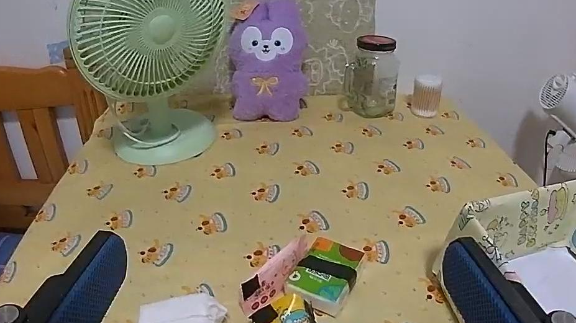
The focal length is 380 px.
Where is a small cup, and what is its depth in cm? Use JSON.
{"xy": [425, 95], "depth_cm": 68.3}
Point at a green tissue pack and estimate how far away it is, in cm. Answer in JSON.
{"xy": [326, 275], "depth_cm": 33.0}
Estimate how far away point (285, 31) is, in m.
0.662
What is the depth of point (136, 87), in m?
0.466
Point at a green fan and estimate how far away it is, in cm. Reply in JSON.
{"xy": [149, 39], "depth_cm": 43.0}
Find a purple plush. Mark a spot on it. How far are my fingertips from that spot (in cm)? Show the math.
Where the fingertips would meet: at (282, 224), depth ≈ 13.1 cm
Purple plush: at (267, 70), depth ≈ 65.1 cm
Forward = object depth − fingertip depth = 65.1 − 13.1 = 52.0 cm
Right of the fingertips ≈ -2.7 cm
Down from the fingertips ≈ -12.8 cm
Straight-line distance = √(forward² + right² + down²) = √(52.0² + (-2.7)² + (-12.8)²) = 53.6 cm
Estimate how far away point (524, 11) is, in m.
0.740
